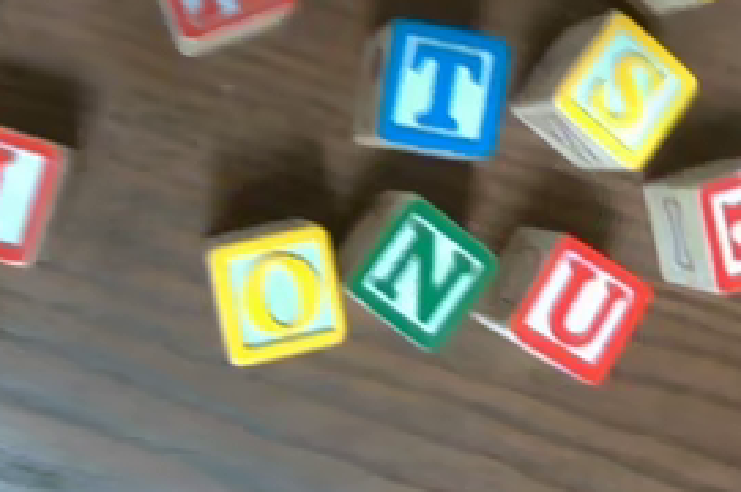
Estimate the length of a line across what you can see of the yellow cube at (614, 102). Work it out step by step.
Actual span ≈ 3.7 cm
Endpoints: (553, 49), (661, 142)
Span in pixels = √((661 - 553)² + (142 - 49)²) = 143 px
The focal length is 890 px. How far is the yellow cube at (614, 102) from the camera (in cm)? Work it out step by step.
Depth = focal length × actual span / span in pixels = 890 × 3.7 / 143 = 23.0 cm
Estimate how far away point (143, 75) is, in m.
0.24
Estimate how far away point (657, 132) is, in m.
0.23
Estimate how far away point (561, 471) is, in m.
0.26
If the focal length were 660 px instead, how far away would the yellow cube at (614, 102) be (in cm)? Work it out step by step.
Depth = focal length × actual span / span in pixels = 660 × 3.7 / 143 = 17.1 cm
